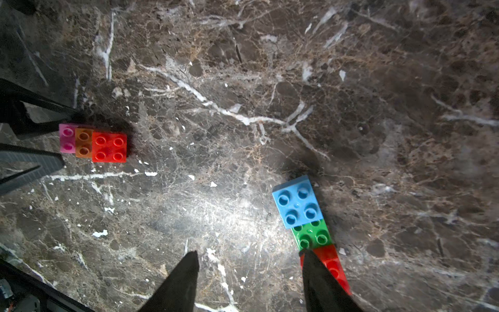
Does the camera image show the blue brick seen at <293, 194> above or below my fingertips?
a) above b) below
a
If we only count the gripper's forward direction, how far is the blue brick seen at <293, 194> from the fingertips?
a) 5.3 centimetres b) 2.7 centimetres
a
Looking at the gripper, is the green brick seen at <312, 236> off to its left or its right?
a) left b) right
b
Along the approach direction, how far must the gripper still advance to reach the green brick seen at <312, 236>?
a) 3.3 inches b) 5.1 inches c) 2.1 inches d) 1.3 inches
c
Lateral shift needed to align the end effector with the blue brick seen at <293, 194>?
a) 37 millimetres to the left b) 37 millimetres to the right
b
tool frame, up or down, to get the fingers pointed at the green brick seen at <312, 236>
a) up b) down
b
